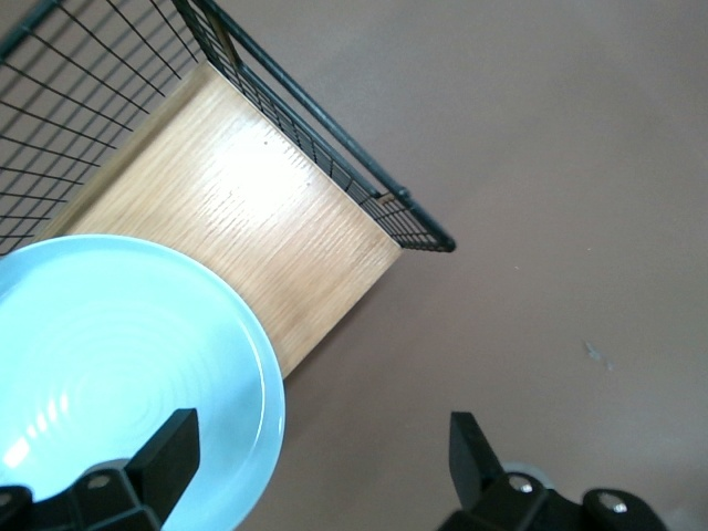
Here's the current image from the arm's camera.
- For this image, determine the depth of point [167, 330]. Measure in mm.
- 237 mm
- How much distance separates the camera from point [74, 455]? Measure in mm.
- 234 mm
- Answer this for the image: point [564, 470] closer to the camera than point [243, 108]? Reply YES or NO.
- NO
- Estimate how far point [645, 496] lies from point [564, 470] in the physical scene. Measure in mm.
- 98 mm
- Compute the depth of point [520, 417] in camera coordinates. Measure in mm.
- 433 mm
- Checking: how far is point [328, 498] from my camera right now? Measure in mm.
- 421 mm
